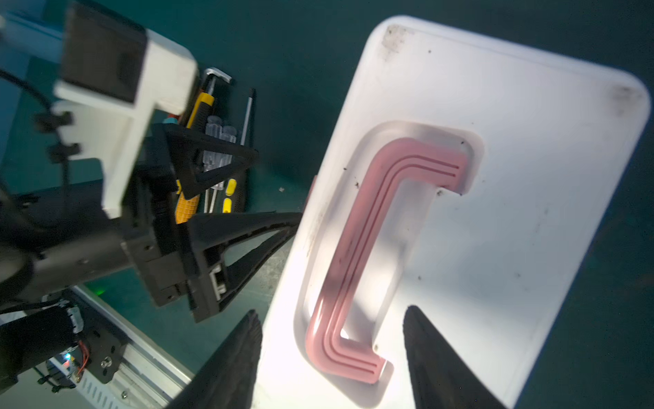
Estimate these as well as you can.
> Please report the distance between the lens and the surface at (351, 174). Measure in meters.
0.131 meters
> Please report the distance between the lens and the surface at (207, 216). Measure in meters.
0.130 meters
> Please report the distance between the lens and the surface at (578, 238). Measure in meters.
0.109 meters
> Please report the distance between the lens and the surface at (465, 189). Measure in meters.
0.120 meters
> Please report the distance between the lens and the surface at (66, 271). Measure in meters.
0.118 meters
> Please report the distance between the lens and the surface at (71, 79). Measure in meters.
0.093 meters
